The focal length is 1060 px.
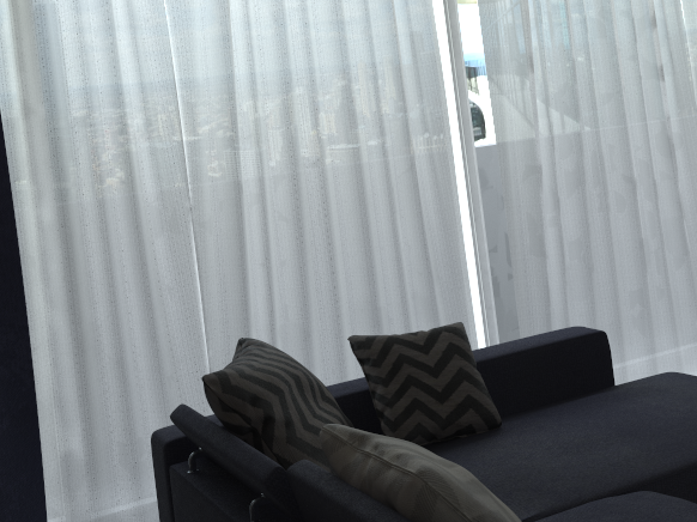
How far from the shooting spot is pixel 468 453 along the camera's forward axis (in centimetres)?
325

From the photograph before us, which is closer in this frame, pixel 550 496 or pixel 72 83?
pixel 550 496

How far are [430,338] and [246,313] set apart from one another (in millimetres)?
767

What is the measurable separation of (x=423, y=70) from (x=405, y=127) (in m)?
0.27

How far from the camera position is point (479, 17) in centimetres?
428

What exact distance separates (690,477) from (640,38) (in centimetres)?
234

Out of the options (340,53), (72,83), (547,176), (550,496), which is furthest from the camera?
(547,176)

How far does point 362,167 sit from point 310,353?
730 millimetres

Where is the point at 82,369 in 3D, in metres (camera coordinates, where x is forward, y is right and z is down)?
(3.75, -0.89, 0.35)

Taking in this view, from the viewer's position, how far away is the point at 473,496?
2060 mm

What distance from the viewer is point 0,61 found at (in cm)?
358

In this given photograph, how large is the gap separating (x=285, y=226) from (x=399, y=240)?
48cm

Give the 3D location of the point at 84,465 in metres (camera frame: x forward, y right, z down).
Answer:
(3.80, -0.88, 0.67)

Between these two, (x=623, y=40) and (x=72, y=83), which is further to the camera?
(x=623, y=40)

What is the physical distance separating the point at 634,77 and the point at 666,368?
1.31 metres

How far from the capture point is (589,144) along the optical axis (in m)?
4.55

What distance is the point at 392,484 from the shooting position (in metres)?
2.08

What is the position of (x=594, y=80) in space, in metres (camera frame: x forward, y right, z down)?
(4.58, 1.09, -0.79)

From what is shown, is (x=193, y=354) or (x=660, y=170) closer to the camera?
(x=193, y=354)

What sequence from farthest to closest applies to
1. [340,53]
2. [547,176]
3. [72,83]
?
1. [547,176]
2. [340,53]
3. [72,83]

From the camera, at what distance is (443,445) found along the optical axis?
3383 mm

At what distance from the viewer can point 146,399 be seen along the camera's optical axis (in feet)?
12.8

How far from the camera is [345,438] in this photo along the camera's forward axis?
7.64ft
